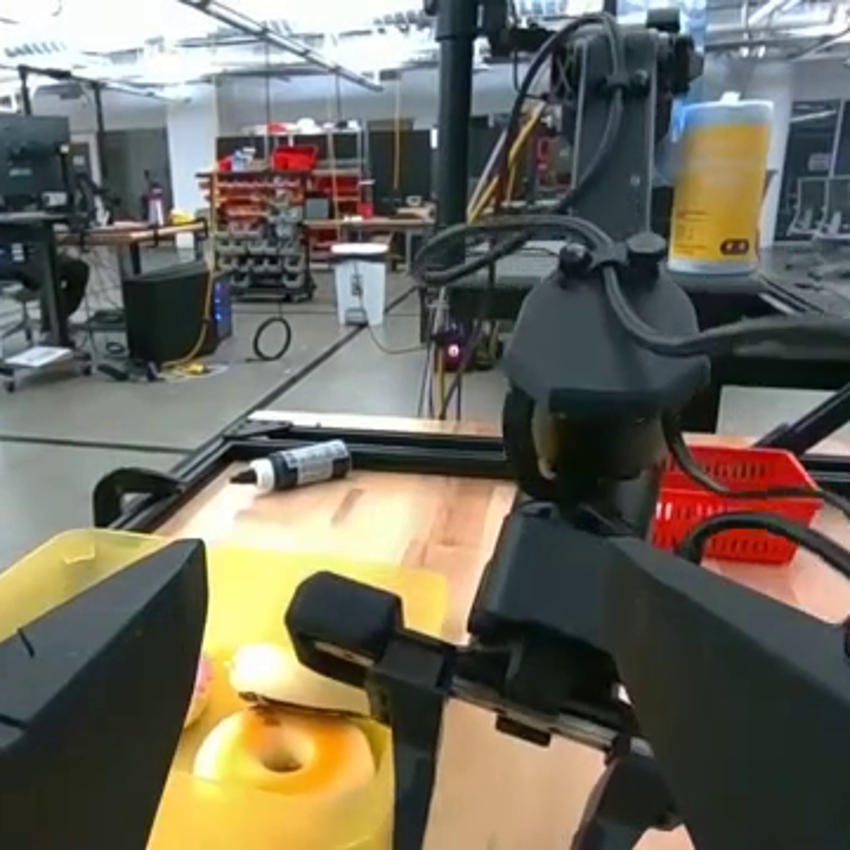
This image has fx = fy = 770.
- the yellow tray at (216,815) along-axis offset from the jaw tips (centimetres): 15
- the orange doughnut at (298,754) along-axis offset from the jaw tips (centimetres): 18
- the orange doughnut at (298,754) up/down offset (gripper frame) (centimetres; positive means up): -20
